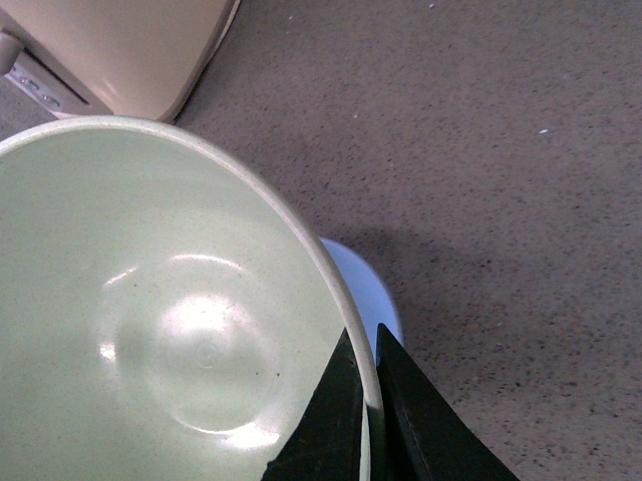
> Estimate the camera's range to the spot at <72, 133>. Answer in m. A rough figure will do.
About 0.09 m from the camera.
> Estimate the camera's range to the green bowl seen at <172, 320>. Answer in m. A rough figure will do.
About 0.14 m from the camera.
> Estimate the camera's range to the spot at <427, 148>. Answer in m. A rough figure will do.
About 0.31 m from the camera.
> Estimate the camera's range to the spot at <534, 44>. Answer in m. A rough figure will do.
About 0.32 m from the camera.
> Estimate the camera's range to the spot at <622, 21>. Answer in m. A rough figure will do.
About 0.30 m from the camera.
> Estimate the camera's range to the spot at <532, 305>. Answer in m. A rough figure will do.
About 0.25 m from the camera.
